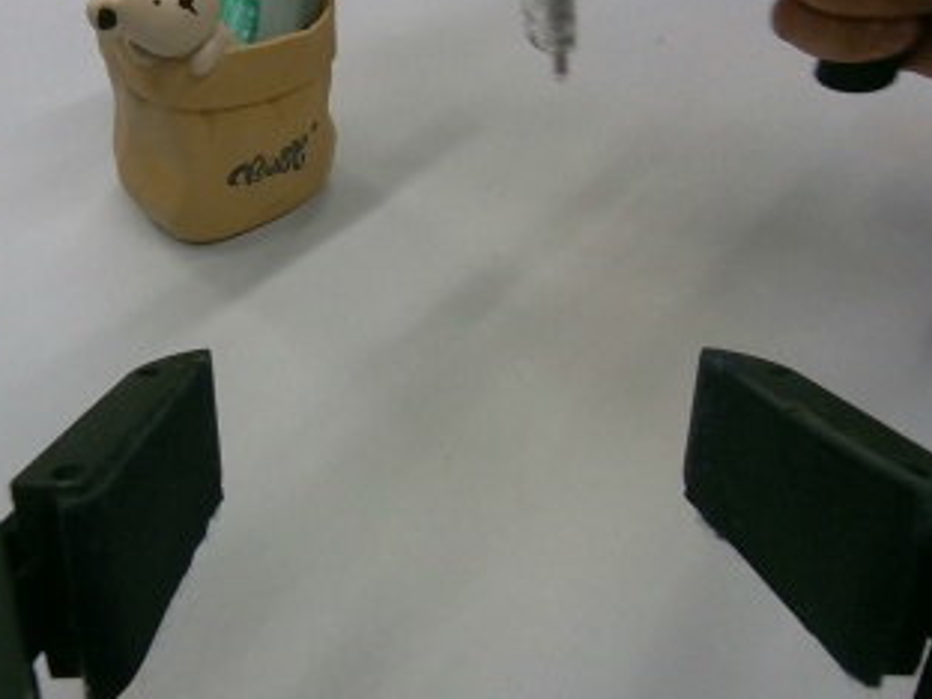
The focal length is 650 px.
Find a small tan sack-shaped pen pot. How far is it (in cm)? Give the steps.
Pixel: (225, 135)
Endpoints: (116, 148), (326, 103)
Size in pixels = sqrt((326 - 116)^2 + (148 - 103)^2) = 215 px
Actual size ≈ 7.7 cm
Depth = focal length * actual size / size in pixels = 650 * 7.7 / 215 = 23.3 cm
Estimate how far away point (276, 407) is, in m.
0.214
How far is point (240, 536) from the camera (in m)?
0.190
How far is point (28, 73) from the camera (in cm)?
29.7
